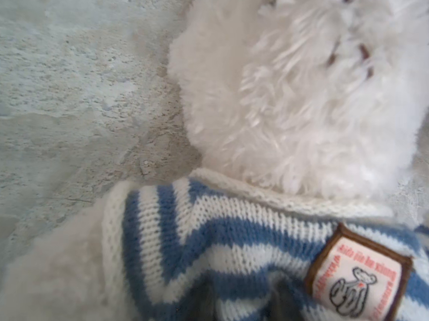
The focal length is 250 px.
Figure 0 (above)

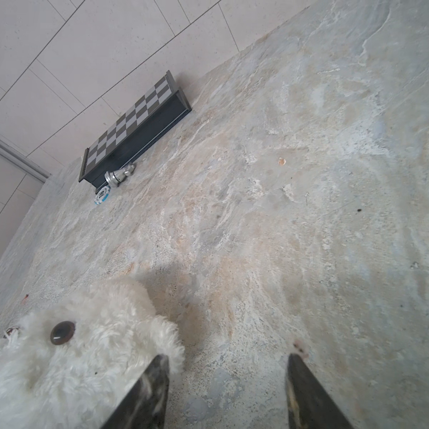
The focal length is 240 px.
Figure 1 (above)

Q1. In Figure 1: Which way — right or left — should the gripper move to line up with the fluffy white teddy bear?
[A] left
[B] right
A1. [A] left

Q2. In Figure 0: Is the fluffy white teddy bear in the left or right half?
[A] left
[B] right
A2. [B] right

